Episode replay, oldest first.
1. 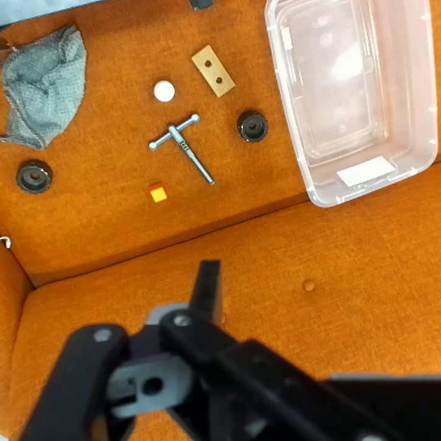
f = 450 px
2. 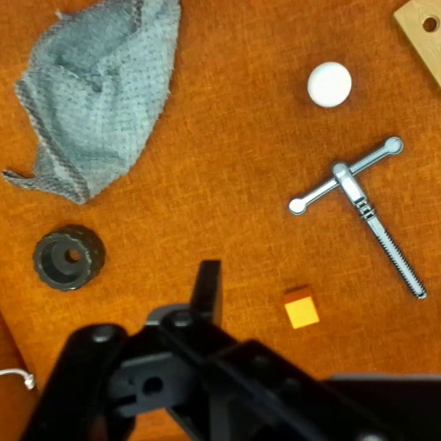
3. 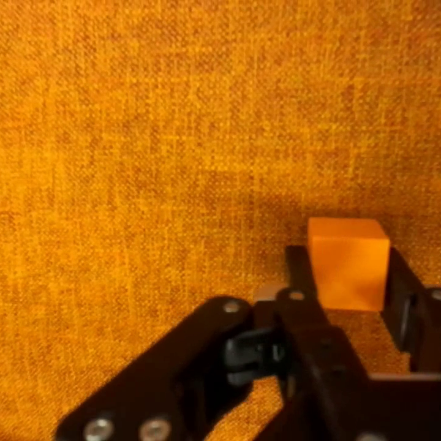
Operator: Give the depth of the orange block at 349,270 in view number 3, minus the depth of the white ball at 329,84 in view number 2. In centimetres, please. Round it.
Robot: -21
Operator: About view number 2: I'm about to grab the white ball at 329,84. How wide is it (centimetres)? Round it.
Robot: 4
